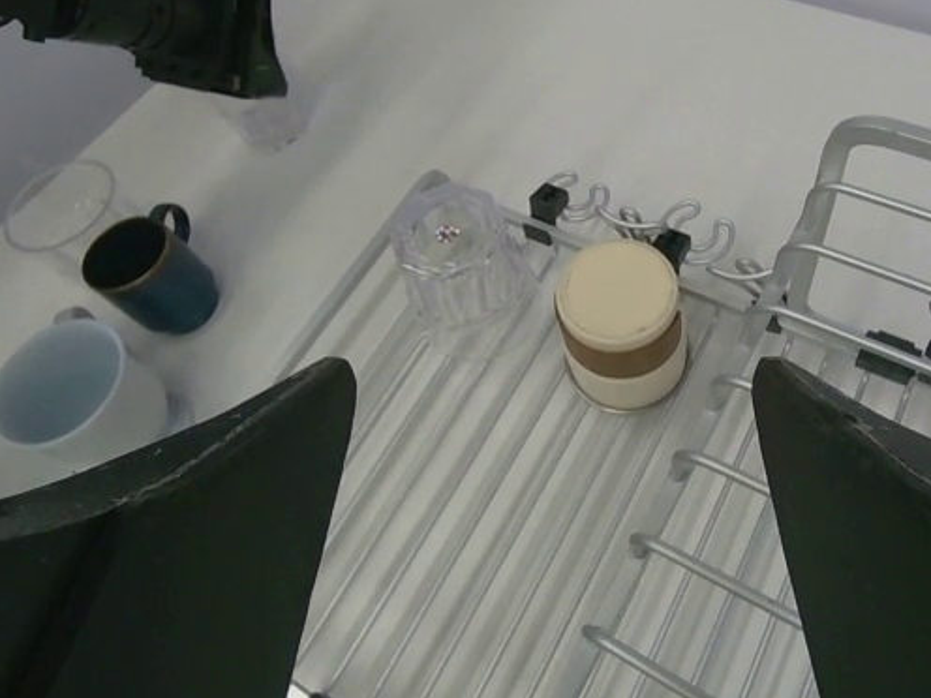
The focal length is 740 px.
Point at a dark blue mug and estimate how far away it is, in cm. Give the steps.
Pixel: (139, 263)
Opposite edges: (123, 220), (173, 333)
Size in the image = √((173 − 123)² + (333 − 220)²) = 124 px
Physical size ≈ 8.9 cm
Distance from the camera = focal length × physical size / size in the image = 740 × 8.9 / 124 = 53.1 cm
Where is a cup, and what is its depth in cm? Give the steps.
Pixel: (68, 203)
Opposite edges: (29, 253), (111, 170)
Size in the image = √((111 − 29)² + (253 − 170)²) = 117 px
Physical size ≈ 8.0 cm
Distance from the camera = focal length × physical size / size in the image = 740 × 8.0 / 117 = 50.6 cm
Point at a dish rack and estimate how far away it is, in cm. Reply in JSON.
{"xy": [539, 550], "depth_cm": 44.3}
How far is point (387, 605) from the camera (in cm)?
43.8
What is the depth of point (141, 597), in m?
0.076
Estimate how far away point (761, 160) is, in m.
0.579
